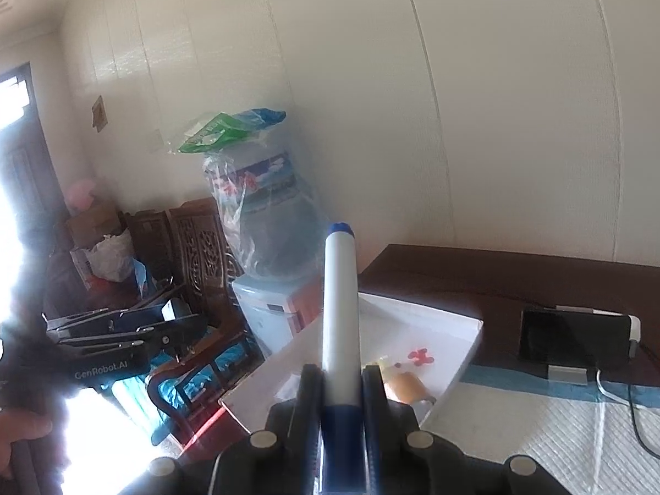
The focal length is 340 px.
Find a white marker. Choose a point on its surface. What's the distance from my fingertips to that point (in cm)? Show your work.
Where the fingertips would meet: pixel (344, 377), depth ≈ 12.9 cm
White marker: pixel (342, 465), depth ≈ 9.4 cm
Forward = object depth - fingertip depth = 9.4 - 12.9 = -3.5 cm
Right of the fingertips ≈ -0.1 cm
Down from the fingertips ≈ 1.9 cm
Straight-line distance = √(forward² + right² + down²) = √((-3.5)² + (-0.1)² + 1.9²) = 4.0 cm
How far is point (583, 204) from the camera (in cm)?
54.9
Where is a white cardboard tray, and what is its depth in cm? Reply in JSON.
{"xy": [394, 329], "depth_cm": 54.3}
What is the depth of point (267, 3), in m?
0.665
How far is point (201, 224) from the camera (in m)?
1.275
